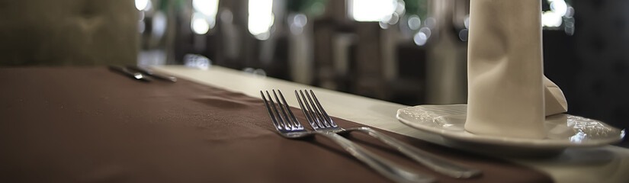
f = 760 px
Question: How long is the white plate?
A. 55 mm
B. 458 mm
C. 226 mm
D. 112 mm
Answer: C.

